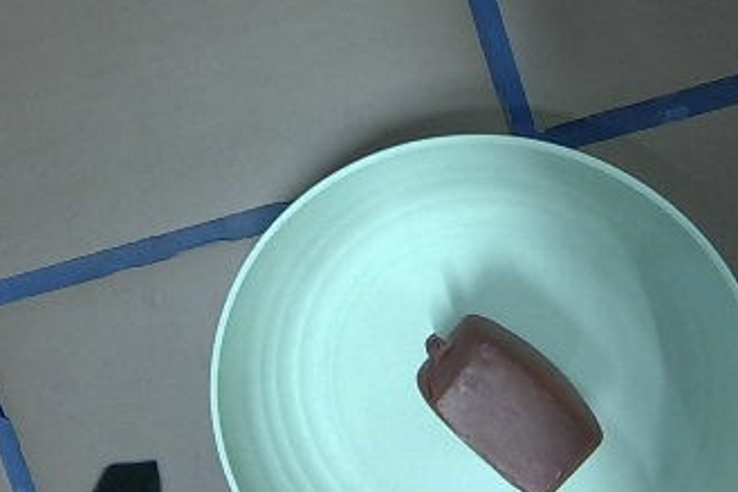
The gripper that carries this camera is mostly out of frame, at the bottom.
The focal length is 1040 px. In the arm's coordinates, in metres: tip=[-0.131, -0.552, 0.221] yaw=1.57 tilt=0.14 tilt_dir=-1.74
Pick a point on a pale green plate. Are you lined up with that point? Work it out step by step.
Pale green plate: at (532, 234)
Where the gripper would land: (512, 215)
Error right in the image ~ 0.007 m
Error up in the image ~ -0.007 m
Image right, in the arm's axes = (cos(yaw), sin(yaw)) = (cos(1.57), sin(1.57)) = (0.001, 1.000)
Image up, in the arm's axes = (-sin(yaw), cos(yaw)) = (-1.000, 0.001)
Move = error right * image right + error up * image up = 0.007 * (0.001, 1.000) + (-0.007) * (-1.000, 0.001) = (0.007, 0.007) m
Target = tip + move = (-0.131, -0.552) + (0.007, 0.007) = (-0.124, -0.545) m
Distance to move = sqrt(0.007**2 + 0.007**2) = 0.010 m
Lined up (within 0.02 m)? 0.010 < 0.02, so yes
